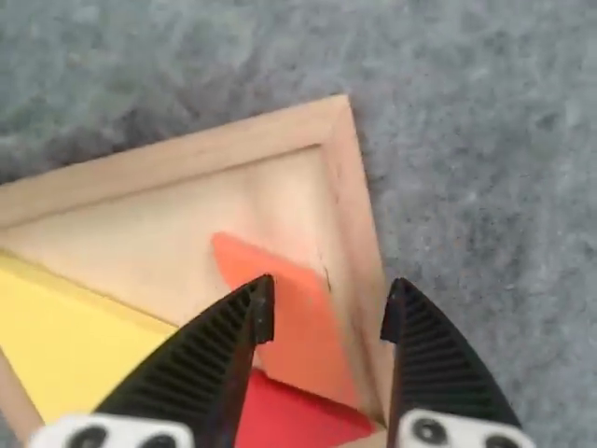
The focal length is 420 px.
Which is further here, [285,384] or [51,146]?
[285,384]

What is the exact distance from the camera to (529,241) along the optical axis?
0.462 feet

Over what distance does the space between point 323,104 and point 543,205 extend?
8.2cm

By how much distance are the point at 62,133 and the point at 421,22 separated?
0.10 m

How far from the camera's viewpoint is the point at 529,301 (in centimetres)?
14.8

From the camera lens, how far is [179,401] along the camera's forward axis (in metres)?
0.08

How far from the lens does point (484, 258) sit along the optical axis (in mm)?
140

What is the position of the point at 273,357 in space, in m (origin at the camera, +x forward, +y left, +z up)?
(0.135, 0.011, -0.043)

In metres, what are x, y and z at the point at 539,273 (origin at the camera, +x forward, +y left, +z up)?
(0.145, -0.080, -0.017)

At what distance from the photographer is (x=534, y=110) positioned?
12.8cm

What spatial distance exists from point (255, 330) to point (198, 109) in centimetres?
6.2

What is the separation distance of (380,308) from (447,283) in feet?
0.09

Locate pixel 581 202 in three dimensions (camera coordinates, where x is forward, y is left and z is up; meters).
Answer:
(0.139, -0.090, 0.007)

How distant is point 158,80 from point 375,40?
59 mm

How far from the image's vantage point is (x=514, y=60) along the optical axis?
0.12 metres

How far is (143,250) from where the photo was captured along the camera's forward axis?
121 mm

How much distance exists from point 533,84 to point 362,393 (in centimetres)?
11.1

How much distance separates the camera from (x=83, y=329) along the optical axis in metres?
0.12

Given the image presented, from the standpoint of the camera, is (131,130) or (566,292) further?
(566,292)

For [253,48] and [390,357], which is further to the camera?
[390,357]

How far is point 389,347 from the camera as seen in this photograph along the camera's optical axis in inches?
5.37
